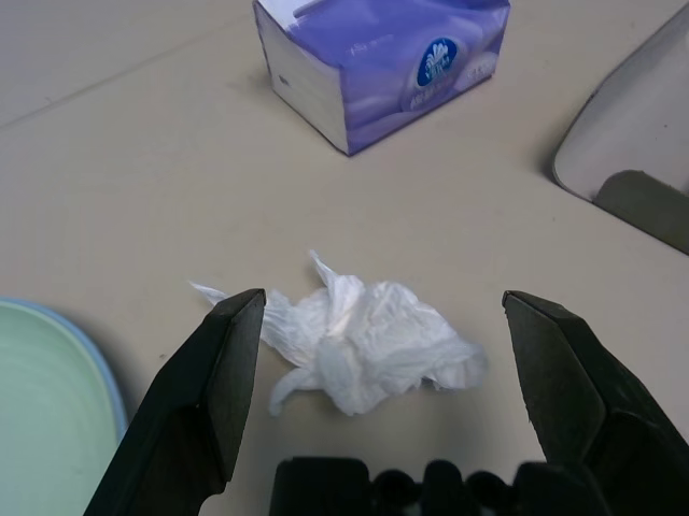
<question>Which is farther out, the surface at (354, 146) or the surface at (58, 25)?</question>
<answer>My answer is the surface at (58, 25).</answer>
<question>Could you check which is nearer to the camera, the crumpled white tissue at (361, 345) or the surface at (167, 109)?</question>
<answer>The crumpled white tissue at (361, 345), by the look of it.</answer>
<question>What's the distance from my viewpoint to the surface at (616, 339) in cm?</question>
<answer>That's 16.7 cm.</answer>
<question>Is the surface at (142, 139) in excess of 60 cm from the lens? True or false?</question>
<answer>false</answer>
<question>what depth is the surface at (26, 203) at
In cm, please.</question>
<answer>24.8 cm.</answer>
